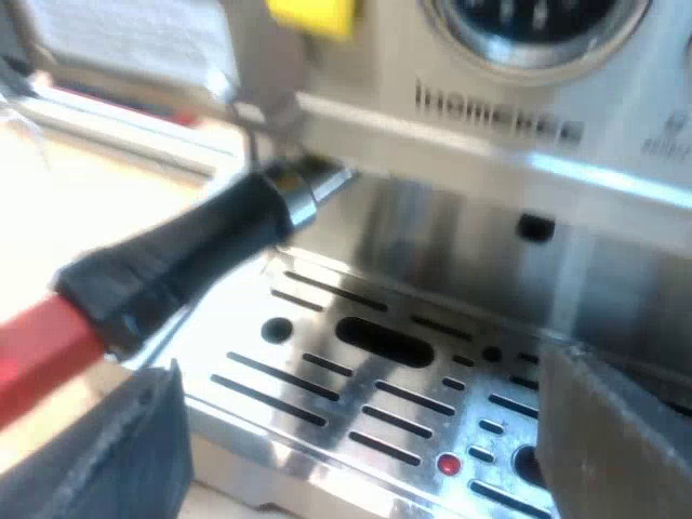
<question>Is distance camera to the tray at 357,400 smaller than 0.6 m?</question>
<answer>Yes</answer>
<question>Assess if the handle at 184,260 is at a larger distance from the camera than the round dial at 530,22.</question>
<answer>Yes</answer>
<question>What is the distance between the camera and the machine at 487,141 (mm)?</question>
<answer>Approximately 159 mm</answer>
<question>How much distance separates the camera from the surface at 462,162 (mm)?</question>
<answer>Approximately 167 mm</answer>
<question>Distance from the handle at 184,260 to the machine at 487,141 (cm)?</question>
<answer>Approximately 13.3 cm</answer>
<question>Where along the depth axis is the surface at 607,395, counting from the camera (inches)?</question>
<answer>Approximately 3.6 in</answer>
